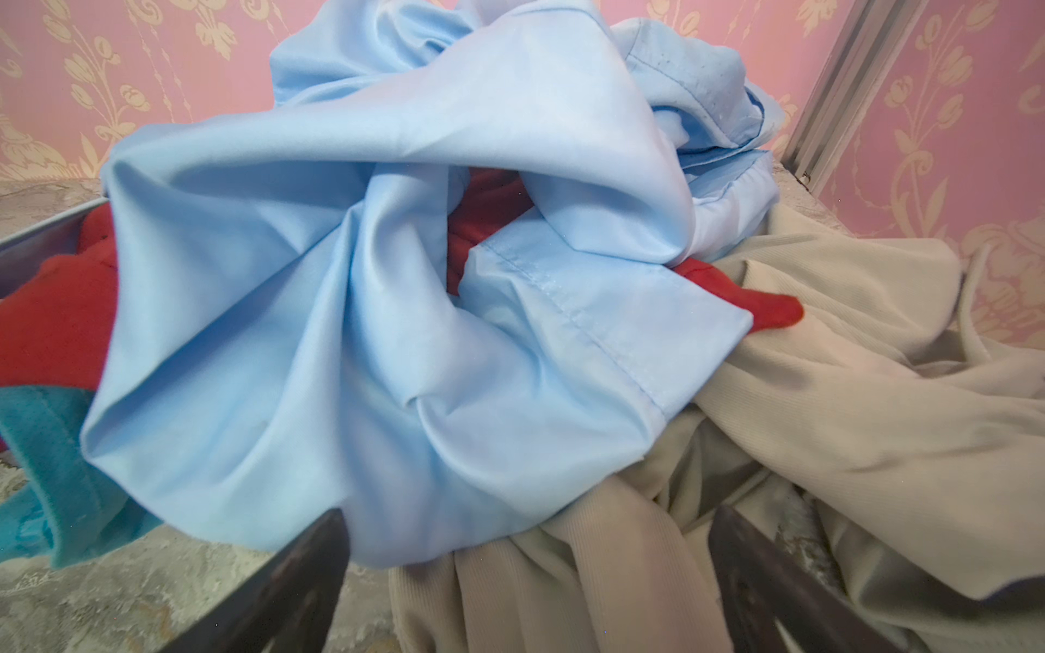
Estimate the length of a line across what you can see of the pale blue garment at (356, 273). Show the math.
Real size: about 19.1 cm
Edge pixels: (120, 253), (730, 305)
Size in the image = sqrt((730 - 120)^2 + (305 - 253)^2) = 612 px
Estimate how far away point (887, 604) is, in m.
0.131
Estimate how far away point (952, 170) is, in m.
0.283
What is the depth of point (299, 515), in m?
0.094
